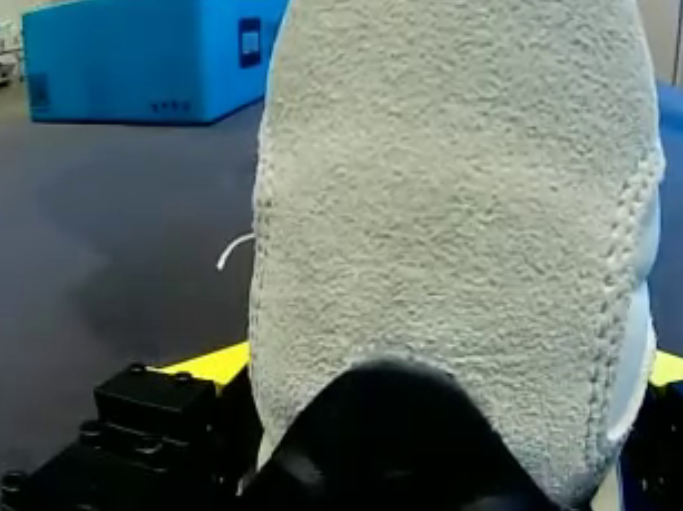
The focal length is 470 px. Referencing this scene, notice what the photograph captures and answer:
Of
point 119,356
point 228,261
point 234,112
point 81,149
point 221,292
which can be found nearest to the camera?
point 119,356

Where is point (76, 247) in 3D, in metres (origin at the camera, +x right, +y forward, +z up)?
(-0.144, 0.227, -0.002)

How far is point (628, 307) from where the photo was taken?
5.5 centimetres

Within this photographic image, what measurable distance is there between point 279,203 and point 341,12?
28 mm

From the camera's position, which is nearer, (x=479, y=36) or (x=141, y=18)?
(x=479, y=36)

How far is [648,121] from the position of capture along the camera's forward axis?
5.1 centimetres

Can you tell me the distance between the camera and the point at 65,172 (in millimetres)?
332

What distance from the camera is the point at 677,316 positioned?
152 millimetres

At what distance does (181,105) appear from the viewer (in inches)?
17.14

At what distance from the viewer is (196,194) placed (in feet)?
0.94

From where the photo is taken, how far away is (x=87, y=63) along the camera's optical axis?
44.2 cm

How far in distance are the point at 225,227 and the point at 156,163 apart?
0.14 metres

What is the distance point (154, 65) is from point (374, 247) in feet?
1.48

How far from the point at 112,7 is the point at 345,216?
1.589 feet

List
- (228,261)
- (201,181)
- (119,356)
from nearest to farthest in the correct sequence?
(119,356), (228,261), (201,181)

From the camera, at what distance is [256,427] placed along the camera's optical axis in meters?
0.09

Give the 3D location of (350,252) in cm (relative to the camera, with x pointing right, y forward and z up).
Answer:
(0.1, 6.2, 0.0)

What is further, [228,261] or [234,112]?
[234,112]

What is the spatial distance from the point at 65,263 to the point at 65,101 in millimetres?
373

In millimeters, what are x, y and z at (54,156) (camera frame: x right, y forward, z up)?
(-272, 373, 75)

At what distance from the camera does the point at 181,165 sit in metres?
0.34

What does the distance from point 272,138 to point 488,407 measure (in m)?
0.05

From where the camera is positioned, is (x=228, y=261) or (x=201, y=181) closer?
(x=228, y=261)
